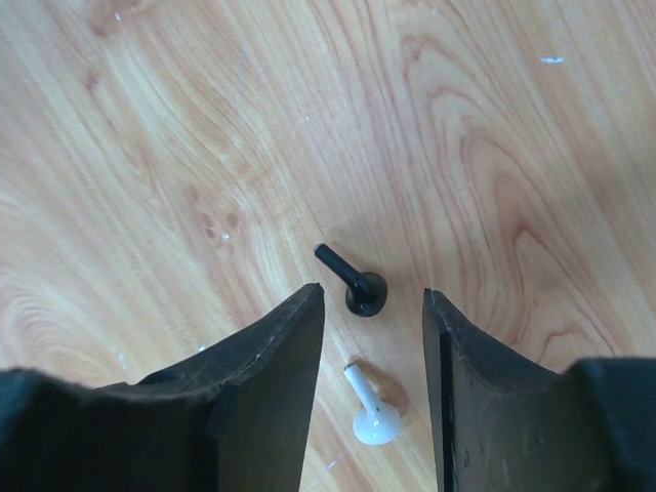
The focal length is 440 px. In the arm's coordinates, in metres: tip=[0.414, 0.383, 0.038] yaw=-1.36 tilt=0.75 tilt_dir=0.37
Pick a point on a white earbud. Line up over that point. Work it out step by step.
White earbud: pixel (376, 419)
Where the gripper would land: (378, 287)
Error right in the picture ≈ 0.000 m
Error up in the picture ≈ -0.050 m
Picture right, in the arm's axes = (cos(yaw), sin(yaw)) = (cos(-1.36), sin(-1.36)) = (0.209, -0.978)
Picture up, in the arm's axes = (-sin(yaw), cos(yaw)) = (0.978, 0.209)
Move = error right × picture right + error up × picture up = 0.000 × (0.209, -0.978) + (-0.050) × (0.978, 0.209) = (-0.049, -0.010) m
New position = tip + move = (0.414, 0.383) + (-0.049, -0.010) = (0.365, 0.373) m
Distance to move = √((-0.049)² + (-0.010)²) = 0.050 m
Lined up to begin with (within 0.02 m)? 0.050 ≥ 0.02, so no
